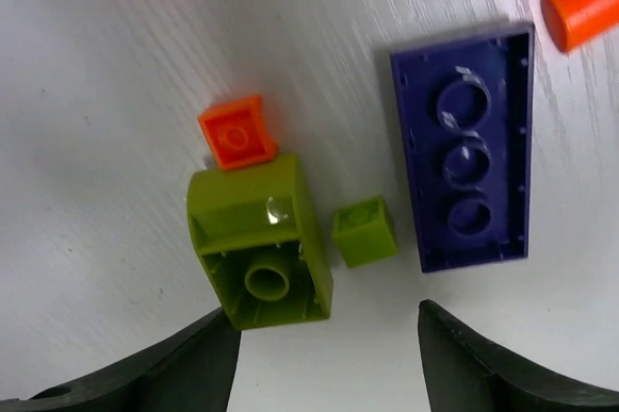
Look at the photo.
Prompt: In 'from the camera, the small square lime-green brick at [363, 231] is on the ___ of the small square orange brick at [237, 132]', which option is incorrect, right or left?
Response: left

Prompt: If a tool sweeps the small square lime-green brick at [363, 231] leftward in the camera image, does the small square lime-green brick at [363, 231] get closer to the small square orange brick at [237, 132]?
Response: yes

